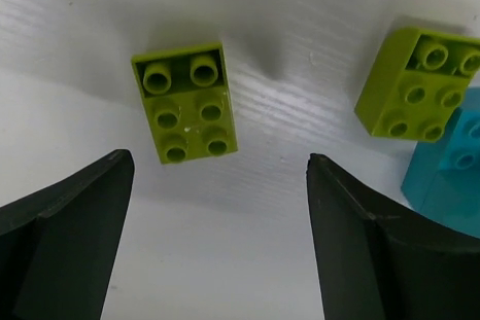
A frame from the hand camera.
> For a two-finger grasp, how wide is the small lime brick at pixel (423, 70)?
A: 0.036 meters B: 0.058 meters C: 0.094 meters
A: 0.036 meters
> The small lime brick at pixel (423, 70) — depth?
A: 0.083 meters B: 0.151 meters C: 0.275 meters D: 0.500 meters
B: 0.151 meters
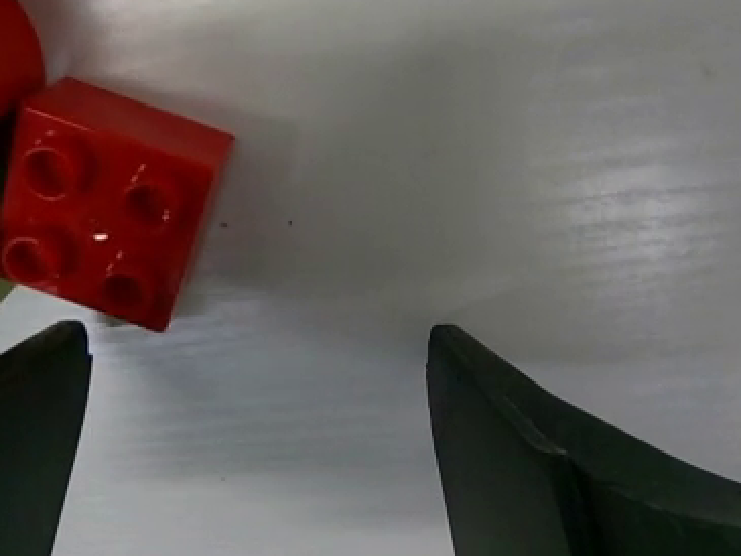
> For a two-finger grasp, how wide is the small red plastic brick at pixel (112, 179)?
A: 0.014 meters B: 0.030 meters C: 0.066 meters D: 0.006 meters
B: 0.030 meters
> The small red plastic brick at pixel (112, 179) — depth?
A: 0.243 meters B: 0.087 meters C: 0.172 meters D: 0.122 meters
D: 0.122 meters
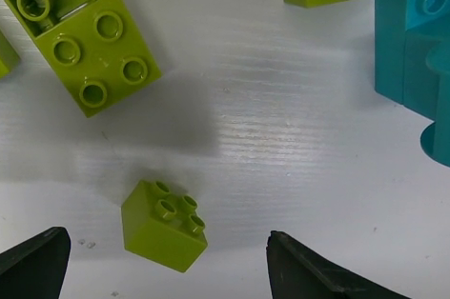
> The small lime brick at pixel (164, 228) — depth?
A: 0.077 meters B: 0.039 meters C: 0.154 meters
C: 0.154 meters
